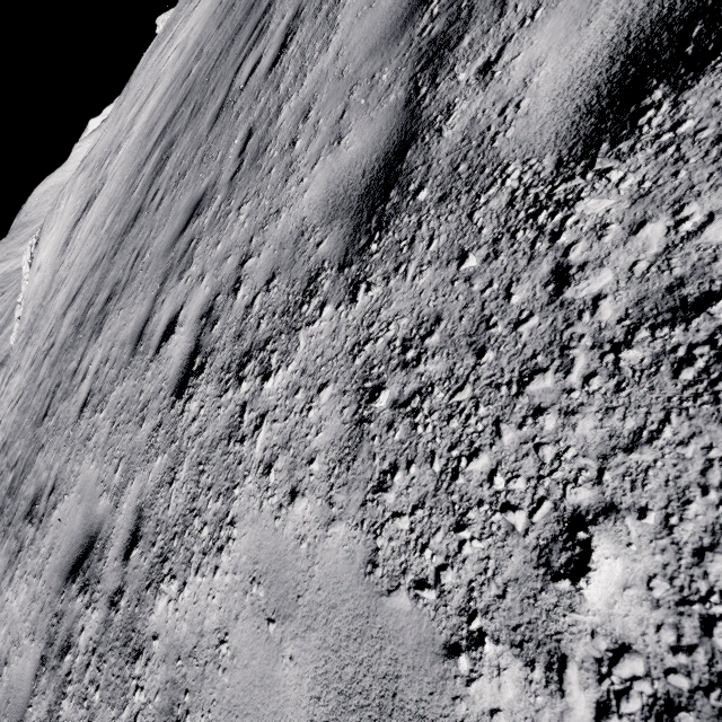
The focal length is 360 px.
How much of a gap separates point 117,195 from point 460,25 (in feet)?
51.7

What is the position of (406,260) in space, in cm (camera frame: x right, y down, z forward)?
(20, -45, 162)

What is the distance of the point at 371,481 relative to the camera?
4.54ft

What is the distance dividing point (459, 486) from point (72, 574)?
14.6ft

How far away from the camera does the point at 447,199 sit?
5.10ft

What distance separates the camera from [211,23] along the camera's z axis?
45.9ft

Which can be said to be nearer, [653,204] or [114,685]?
[653,204]

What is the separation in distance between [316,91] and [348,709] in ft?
12.9

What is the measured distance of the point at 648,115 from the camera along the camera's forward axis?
3.53 ft

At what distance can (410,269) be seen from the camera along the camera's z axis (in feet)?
5.20

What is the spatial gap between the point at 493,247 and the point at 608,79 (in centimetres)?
63

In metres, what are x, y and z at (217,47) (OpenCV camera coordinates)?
(-3.81, -8.29, 9.55)

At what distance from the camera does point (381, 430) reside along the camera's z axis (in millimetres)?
1424

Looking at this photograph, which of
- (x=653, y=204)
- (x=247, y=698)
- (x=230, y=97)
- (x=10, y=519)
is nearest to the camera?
(x=653, y=204)

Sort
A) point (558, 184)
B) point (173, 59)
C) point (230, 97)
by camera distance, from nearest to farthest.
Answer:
1. point (558, 184)
2. point (230, 97)
3. point (173, 59)

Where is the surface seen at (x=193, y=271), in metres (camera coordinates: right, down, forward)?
(-1.81, -0.97, 3.91)

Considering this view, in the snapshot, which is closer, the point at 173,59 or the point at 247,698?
the point at 247,698

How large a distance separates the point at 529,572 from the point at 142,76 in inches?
1412

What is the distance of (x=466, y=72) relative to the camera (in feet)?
5.65

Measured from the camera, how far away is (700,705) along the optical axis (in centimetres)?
69

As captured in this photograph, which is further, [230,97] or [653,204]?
[230,97]

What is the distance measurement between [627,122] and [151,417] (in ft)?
12.6

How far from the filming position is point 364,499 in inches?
54.4
